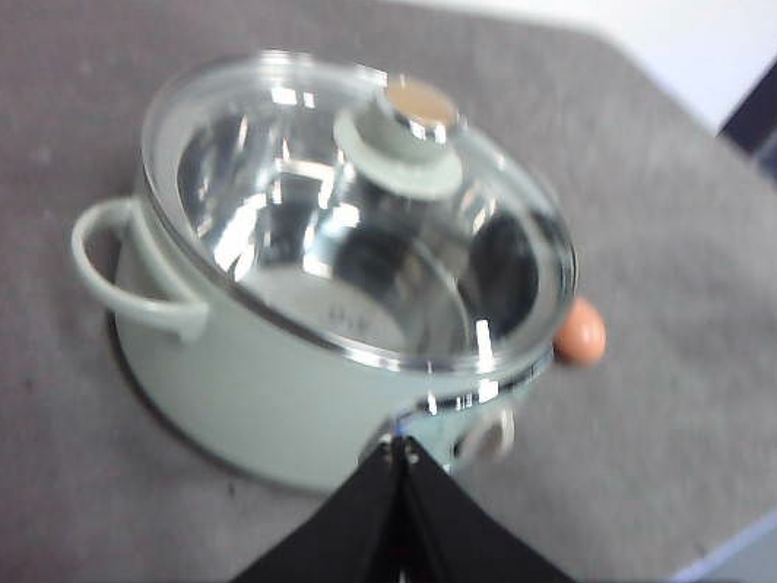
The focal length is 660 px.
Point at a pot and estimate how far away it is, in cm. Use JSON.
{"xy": [345, 273], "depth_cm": 48.3}
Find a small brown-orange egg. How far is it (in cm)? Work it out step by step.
Position in the image: (582, 335)
Endpoints: (570, 363), (597, 311)
Apparent size = sqrt((597 - 570)^2 + (363 - 311)^2) = 59 px
True size: about 4.9 cm
Depth = focal length * true size / apparent size = 660 * 4.9 / 59 = 54.8 cm
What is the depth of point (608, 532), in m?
0.444
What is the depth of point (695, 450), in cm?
52.9
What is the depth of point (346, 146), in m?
0.314
